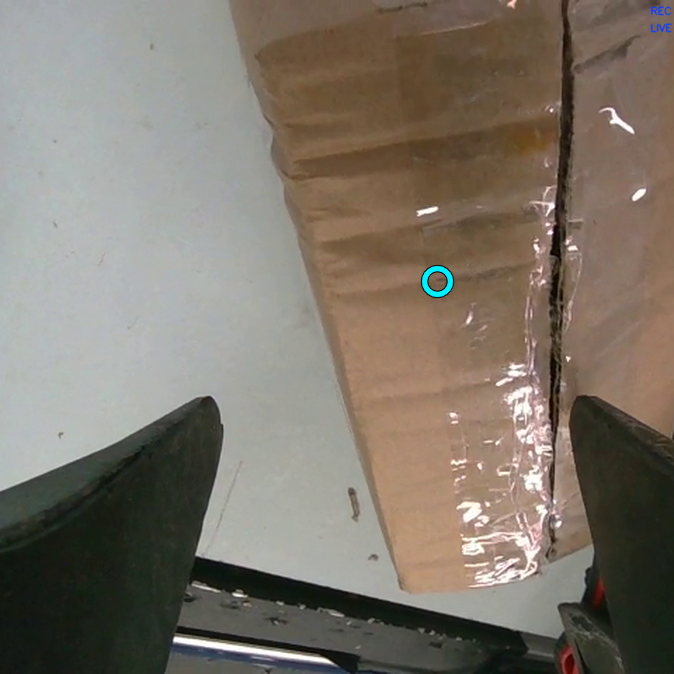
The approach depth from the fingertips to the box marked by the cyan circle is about 1.5 cm.
